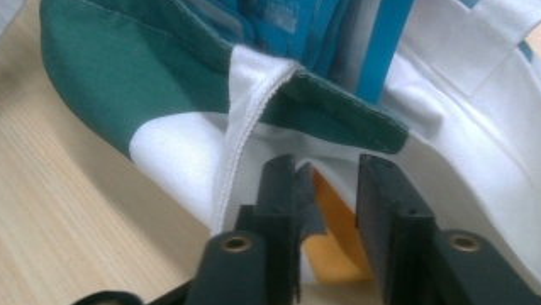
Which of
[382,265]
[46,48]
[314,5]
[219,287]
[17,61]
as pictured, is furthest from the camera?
[17,61]

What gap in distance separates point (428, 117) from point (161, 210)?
142 millimetres

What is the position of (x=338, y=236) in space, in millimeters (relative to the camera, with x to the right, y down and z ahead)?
(27, 33, 145)

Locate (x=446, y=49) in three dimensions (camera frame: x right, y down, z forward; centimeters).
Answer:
(8.2, -4.8, 16.7)

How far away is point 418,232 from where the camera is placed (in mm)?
72

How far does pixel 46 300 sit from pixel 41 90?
143 millimetres

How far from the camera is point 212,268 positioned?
63mm

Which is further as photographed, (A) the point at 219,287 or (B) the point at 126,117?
(B) the point at 126,117

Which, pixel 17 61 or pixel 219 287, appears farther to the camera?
pixel 17 61

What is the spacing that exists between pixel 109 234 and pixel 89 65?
8.5 cm

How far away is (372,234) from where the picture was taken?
0.088m

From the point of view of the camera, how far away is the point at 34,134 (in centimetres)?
23.3

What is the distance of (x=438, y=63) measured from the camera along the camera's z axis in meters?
0.170

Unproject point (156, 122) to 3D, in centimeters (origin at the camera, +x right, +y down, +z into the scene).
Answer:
(-4.6, -1.2, 15.5)

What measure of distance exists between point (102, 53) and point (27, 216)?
99mm

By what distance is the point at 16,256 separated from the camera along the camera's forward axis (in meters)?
0.189

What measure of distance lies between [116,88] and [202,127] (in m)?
0.044

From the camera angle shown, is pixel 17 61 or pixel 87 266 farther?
pixel 17 61

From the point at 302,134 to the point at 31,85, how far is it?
8.46 inches

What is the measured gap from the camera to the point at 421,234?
7.2 centimetres

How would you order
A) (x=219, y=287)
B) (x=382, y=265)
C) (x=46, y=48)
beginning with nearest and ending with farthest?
(x=219, y=287)
(x=382, y=265)
(x=46, y=48)

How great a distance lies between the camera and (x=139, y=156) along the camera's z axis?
154 mm

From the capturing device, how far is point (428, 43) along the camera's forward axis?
0.172 m
